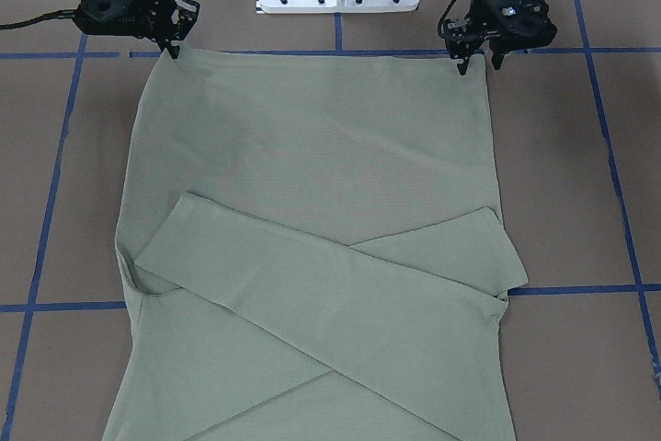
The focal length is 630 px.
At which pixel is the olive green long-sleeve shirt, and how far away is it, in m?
(318, 278), 0.840 m
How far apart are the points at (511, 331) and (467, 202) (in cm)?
19.2
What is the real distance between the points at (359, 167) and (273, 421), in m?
0.364
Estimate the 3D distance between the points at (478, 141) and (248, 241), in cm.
36.4
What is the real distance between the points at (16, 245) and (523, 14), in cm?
73.2
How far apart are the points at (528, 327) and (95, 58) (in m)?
0.753
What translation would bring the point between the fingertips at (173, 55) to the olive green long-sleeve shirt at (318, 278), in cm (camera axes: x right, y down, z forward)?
21.8, 31.4, -7.8
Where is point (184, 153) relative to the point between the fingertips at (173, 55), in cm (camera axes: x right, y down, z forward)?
1.7, 14.1, -0.3
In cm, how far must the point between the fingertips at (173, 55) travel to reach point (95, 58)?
14.8
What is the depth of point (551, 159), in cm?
93.4
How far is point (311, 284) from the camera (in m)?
0.838
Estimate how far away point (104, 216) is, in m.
0.873
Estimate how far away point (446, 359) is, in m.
0.805
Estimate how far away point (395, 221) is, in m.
0.883
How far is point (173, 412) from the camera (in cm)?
76.0
